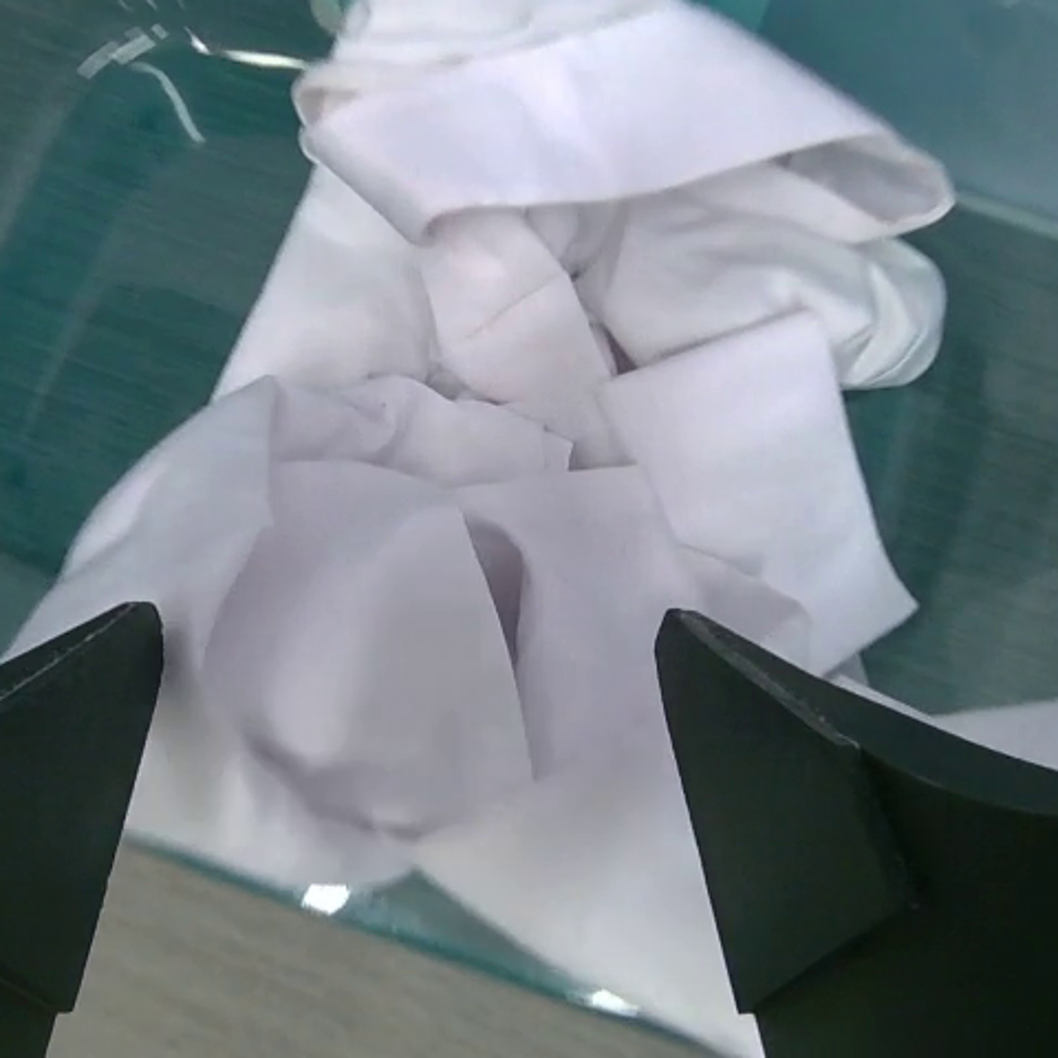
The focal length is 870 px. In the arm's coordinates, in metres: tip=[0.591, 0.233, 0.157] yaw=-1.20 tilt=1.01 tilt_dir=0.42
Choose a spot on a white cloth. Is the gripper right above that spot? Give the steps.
White cloth: at (527, 413)
Spot straight below the gripper: (413, 634)
Gap right in the image ≈ 0.027 m
Gap up in the image ≈ 0.063 m
Image right, in the arm's axes = (cos(yaw), sin(yaw)) = (cos(-1.20), sin(-1.20)) = (0.362, -0.932)
Image up, in the arm's axes = (-sin(yaw), cos(yaw)) = (0.932, 0.362)
Move = gap right · image right + gap up · image up = 0.027 · (0.362, -0.932) + 0.063 · (0.932, 0.362) = (0.068, -0.002) m
New position = tip + move = (0.591, 0.233) + (0.068, -0.002) = (0.659, 0.231) m
Length of the move = √(0.068² + (-0.002)²) = 0.068 m
Lined up (within 0.02 m)? 0.068 ≥ 0.02, so no
